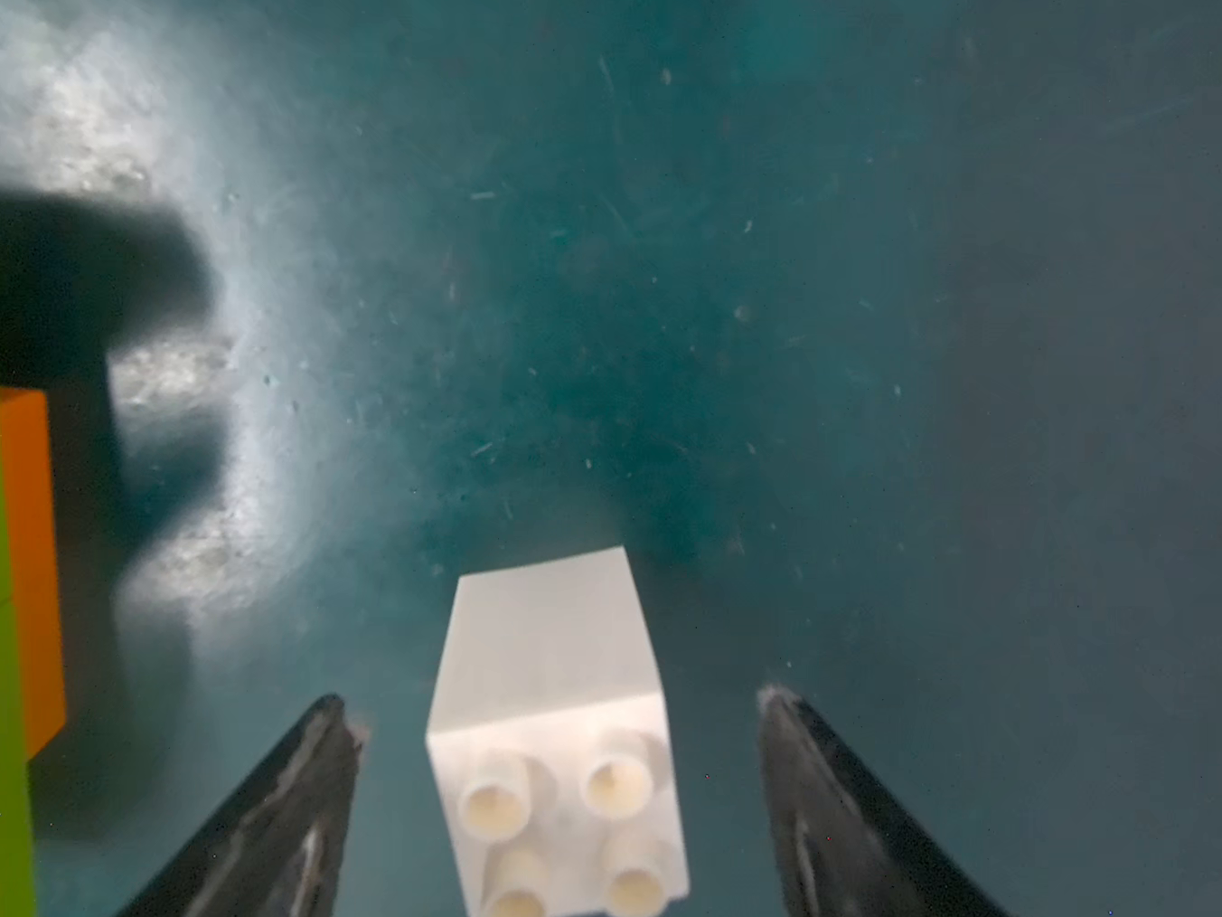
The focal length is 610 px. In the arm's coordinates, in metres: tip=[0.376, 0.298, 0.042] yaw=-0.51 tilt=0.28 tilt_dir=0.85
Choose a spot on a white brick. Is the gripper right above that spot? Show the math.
White brick: at (552, 739)
Where the gripper would land: (564, 743)
Error right in the picture ≈ -0.003 m
Error up in the picture ≈ 0.010 m
Picture right, in the arm's axes = (cos(yaw), sin(yaw)) = (cos(-0.51), sin(-0.51)) = (0.873, -0.488)
Picture up, in the arm's axes = (-sin(yaw), cos(yaw)) = (0.488, 0.873)
Move = error right · picture right + error up · picture up = -0.003 · (0.873, -0.488) + 0.010 · (0.488, 0.873) = (0.002, 0.010) m
Target = tip + move = (0.376, 0.298) + (0.002, 0.010) = (0.378, 0.308) m
Distance to move = √(0.002² + 0.010²) = 0.010 m
Lined up (within 0.02 m)? 0.010 < 0.02, so yes
